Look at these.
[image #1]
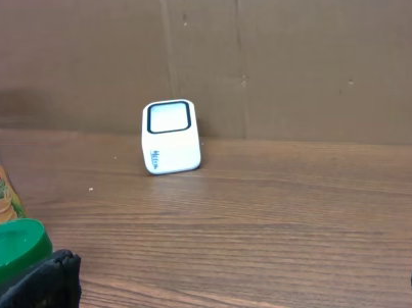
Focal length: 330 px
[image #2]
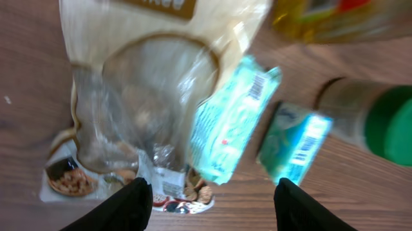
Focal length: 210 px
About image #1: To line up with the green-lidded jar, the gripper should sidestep left.
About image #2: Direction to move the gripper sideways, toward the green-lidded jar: right.
